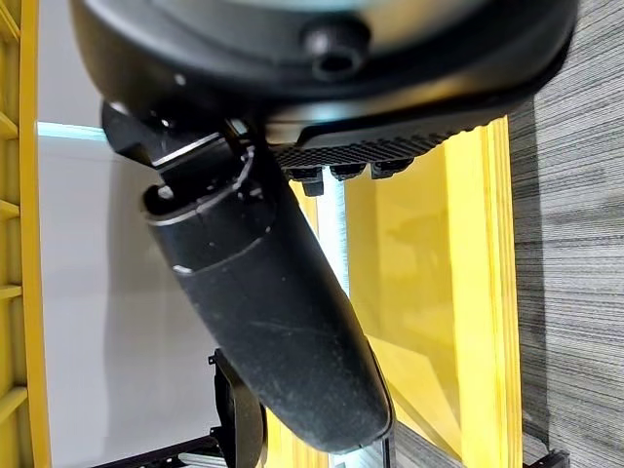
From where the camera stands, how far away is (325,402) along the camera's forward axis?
8.6 centimetres

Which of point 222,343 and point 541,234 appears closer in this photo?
point 222,343

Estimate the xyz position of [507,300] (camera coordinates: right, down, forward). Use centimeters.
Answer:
(35.0, 10.6, 51.5)

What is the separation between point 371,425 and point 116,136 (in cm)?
10.4

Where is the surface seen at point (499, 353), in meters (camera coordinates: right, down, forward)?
(0.335, 0.198, 0.512)

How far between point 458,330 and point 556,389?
0.867ft

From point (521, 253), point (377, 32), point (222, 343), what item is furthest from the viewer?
point (521, 253)

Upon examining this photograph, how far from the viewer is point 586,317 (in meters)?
0.562

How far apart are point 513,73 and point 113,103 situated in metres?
0.085

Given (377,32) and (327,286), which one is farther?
(327,286)

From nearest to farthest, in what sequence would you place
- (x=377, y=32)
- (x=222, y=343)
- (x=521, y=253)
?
(x=377, y=32) < (x=222, y=343) < (x=521, y=253)

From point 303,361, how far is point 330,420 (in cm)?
2.2

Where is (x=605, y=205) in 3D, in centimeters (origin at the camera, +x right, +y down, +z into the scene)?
(54.8, -6.5, 53.3)

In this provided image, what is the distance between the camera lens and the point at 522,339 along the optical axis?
0.672 metres

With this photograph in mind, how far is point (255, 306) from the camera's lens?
0.238ft

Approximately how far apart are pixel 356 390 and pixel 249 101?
8.3cm

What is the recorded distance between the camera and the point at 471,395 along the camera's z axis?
1.847 ft

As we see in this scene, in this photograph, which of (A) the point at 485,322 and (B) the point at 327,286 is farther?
(A) the point at 485,322

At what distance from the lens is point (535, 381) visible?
0.648 m

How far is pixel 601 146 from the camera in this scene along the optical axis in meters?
0.538

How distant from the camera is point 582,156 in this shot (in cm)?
56.5

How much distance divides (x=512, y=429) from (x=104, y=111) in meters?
0.691

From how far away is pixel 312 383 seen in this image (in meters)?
0.084
